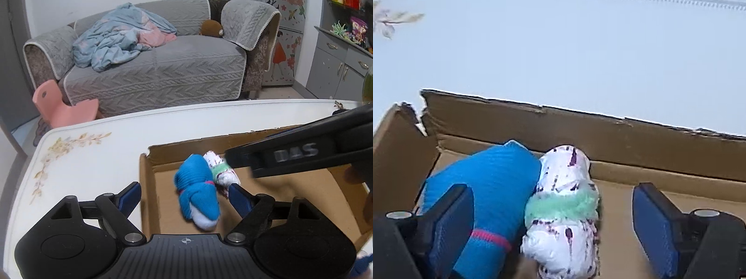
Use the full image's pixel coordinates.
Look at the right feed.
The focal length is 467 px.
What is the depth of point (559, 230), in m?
0.207
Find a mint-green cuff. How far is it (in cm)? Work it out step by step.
Pixel: (563, 211)
Edge pixels: (524, 220), (599, 222)
Span in pixels = √((599 - 524)² + (222 - 220)²) = 75 px
True span ≈ 3.7 cm
Distance from the camera = focal length · true span / span in pixels = 467 · 3.7 / 75 = 23.0 cm
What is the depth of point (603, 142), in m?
0.240
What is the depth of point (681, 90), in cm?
28.3
